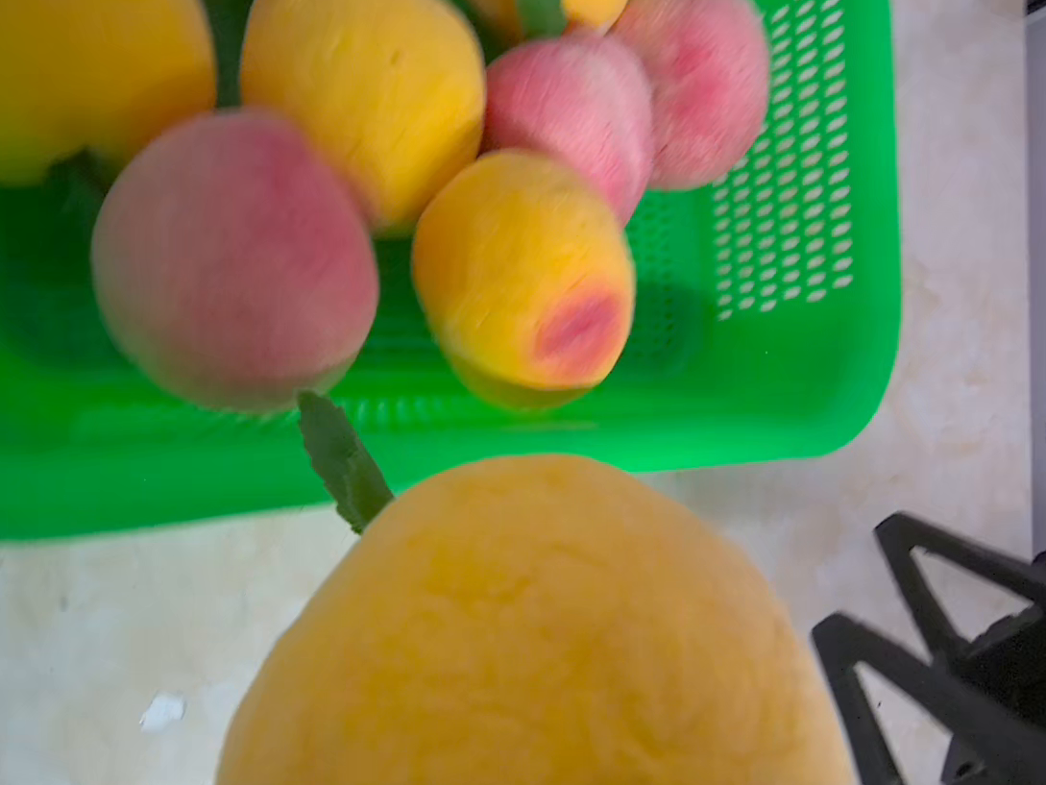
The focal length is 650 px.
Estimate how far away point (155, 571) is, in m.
0.221
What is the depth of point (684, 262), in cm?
33.9
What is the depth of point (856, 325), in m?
0.289
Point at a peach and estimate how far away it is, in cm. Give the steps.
Location: (232, 254)
Edge pixels: (130, 357), (339, 182)
Apparent size = √((339 - 130)² + (357 - 182)²) = 273 px
Actual size ≈ 6.8 cm
Distance = focal length × actual size / apparent size = 650 × 6.8 / 273 = 16.2 cm
